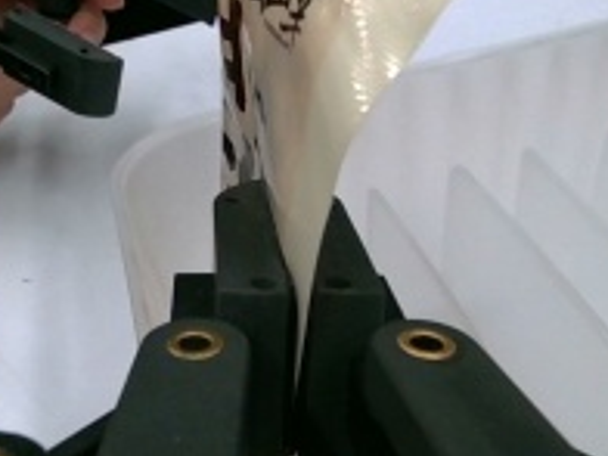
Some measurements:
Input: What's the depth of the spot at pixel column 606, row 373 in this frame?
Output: 157 mm.
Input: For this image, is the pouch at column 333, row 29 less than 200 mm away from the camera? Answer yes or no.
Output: Yes.
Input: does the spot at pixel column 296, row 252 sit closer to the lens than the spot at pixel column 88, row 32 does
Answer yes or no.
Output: Yes.
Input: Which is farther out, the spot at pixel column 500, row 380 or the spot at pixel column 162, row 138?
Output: The spot at pixel column 162, row 138.
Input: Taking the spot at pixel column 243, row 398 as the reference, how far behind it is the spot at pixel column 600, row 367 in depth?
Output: 94 mm.
